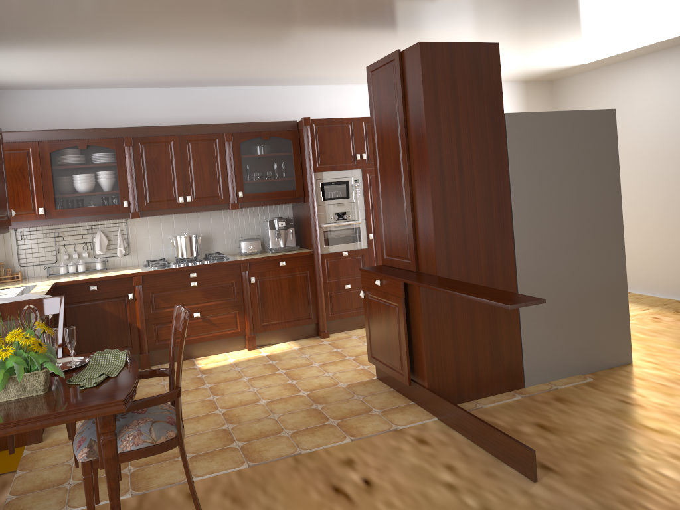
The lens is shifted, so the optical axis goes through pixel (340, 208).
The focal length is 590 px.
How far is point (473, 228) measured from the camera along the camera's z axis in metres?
3.60

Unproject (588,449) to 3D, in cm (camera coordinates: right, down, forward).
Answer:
(122, 118, 288)

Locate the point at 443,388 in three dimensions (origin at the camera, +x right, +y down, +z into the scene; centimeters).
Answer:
(62, 108, 352)

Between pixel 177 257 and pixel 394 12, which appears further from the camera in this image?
pixel 177 257

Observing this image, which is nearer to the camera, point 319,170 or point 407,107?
point 407,107

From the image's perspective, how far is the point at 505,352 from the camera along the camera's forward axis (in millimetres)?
3684

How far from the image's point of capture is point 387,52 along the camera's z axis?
481cm

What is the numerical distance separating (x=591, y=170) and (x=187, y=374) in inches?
132

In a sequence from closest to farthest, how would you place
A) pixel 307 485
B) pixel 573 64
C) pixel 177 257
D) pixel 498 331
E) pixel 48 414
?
pixel 48 414
pixel 307 485
pixel 498 331
pixel 177 257
pixel 573 64

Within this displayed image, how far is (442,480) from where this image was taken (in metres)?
2.70

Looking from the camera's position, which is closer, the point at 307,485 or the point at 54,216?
the point at 307,485

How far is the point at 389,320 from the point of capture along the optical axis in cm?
374

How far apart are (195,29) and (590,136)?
8.79 ft

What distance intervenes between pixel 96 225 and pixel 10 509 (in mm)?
2898

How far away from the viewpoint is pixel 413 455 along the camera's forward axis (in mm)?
2963

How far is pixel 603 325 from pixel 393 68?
7.32 feet

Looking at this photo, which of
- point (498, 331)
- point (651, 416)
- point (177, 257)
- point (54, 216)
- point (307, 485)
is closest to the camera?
point (307, 485)

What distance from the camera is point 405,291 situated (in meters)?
3.64

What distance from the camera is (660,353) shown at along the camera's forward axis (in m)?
4.21

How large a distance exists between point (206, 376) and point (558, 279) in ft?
8.82

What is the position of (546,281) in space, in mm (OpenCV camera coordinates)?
(1340, 474, 3802)

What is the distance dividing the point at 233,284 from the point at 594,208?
300 centimetres

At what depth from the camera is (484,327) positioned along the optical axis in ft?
11.9
